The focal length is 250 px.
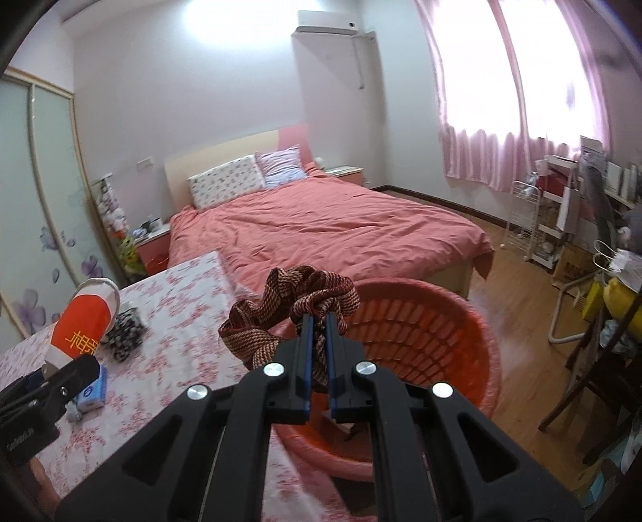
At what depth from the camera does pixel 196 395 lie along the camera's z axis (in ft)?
0.202

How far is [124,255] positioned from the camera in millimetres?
1872

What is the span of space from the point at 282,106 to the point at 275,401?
9.105 feet

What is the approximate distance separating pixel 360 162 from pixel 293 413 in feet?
10.405

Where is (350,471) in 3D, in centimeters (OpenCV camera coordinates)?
(2.6, 17.3, 14.8)

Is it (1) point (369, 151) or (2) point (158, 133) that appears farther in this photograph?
(1) point (369, 151)

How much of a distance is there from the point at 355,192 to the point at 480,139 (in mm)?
1380

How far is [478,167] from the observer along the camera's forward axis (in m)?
1.881

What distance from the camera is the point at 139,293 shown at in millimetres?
437

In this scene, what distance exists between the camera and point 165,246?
6.190 feet

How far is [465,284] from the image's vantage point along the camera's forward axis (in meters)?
1.150

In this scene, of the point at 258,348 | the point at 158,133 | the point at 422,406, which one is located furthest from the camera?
the point at 158,133

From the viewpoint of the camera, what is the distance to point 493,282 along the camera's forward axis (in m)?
1.313

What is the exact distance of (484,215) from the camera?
6.698ft

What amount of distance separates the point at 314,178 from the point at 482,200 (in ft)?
5.539

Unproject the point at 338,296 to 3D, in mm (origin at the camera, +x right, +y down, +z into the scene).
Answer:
(11, 19, 138)

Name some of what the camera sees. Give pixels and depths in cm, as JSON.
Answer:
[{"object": "bunched brown-and-cream woven strap", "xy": [274, 305], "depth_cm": 15.0}]

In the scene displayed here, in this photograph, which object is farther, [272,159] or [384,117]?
[384,117]
